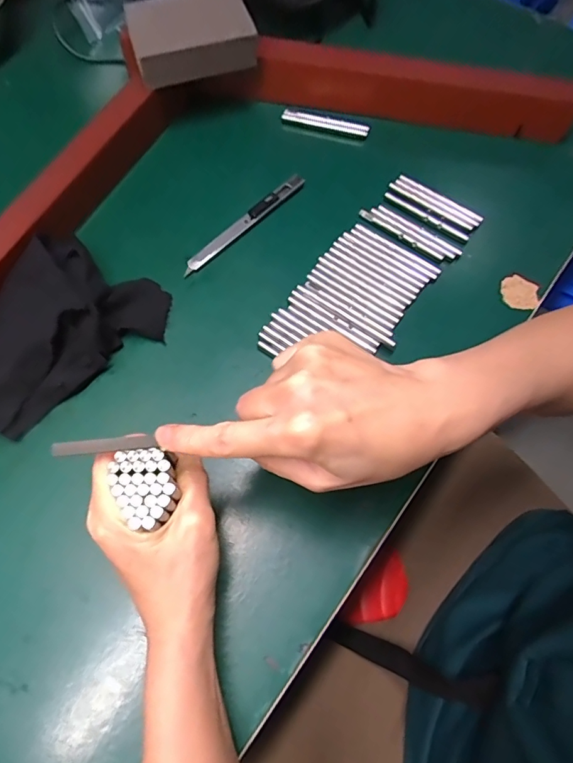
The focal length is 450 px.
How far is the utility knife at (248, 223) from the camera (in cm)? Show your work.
Opposite edges: (185, 271), (302, 178)
Physical span across the line of sight ≈ 12.3 cm
Span in pixels = sqrt((302 - 185)^2 + (271 - 178)^2) = 149 px
Depth = focal length * physical span / span in pixels = 450 * 12.3 / 149 = 37.1 cm
